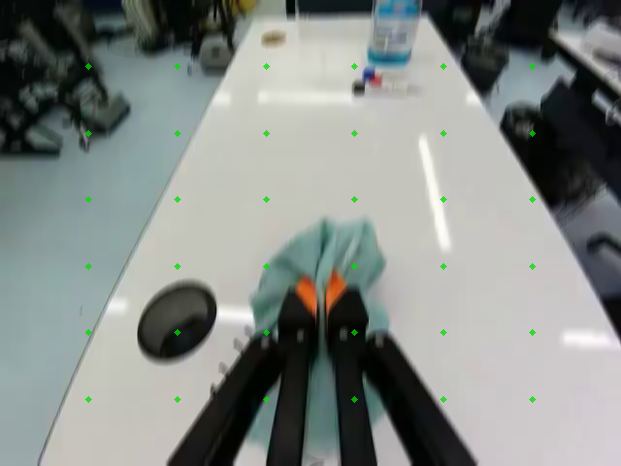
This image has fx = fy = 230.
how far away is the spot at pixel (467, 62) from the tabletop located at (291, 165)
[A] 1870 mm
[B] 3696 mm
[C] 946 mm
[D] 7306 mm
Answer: A
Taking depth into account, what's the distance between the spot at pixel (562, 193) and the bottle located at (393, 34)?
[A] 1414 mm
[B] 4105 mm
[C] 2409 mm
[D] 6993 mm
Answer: A
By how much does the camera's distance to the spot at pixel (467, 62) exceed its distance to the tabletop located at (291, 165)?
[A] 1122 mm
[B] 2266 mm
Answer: A
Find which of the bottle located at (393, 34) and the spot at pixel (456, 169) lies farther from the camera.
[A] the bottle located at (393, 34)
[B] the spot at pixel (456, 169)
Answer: A
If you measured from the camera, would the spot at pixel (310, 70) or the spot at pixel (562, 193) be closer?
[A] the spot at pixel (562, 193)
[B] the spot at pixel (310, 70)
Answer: B
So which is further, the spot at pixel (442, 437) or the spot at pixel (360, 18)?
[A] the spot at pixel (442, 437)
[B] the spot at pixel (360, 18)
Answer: B
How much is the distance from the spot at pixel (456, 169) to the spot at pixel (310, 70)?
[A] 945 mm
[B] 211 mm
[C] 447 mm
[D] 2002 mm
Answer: C
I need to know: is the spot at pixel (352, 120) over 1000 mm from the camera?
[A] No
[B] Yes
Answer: A
